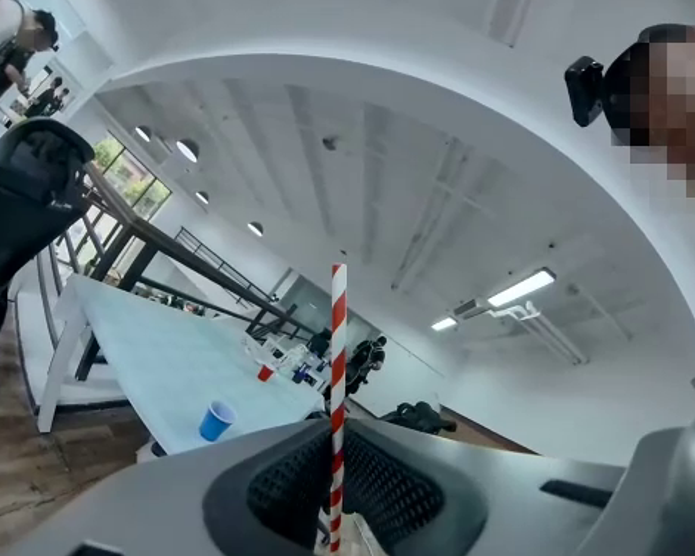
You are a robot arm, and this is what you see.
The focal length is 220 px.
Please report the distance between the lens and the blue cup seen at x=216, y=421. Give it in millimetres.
Approximately 387 millimetres.
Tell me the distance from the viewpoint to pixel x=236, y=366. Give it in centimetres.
Approximately 90.7 centimetres.
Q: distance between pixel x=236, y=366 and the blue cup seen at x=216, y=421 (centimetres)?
Approximately 57.1 centimetres.
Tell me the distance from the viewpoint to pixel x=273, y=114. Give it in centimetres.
Approximately 346.0 centimetres.
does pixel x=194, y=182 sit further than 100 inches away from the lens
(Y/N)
Y.
